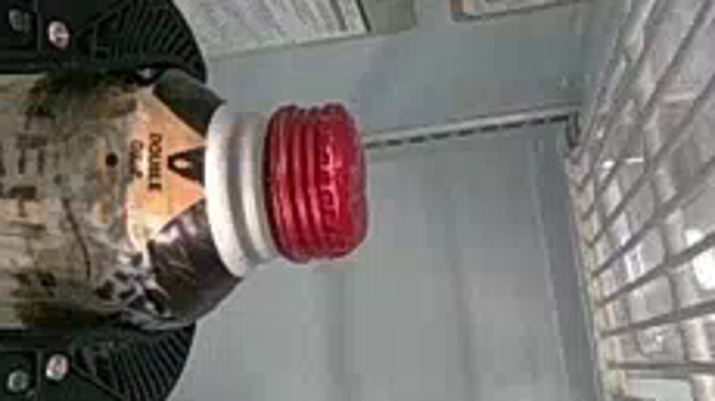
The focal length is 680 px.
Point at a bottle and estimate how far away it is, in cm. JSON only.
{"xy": [76, 200], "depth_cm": 13.1}
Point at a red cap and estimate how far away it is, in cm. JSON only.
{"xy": [312, 144], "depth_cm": 13.5}
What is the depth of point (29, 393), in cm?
11.9
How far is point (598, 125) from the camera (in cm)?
33.0
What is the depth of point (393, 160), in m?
0.439
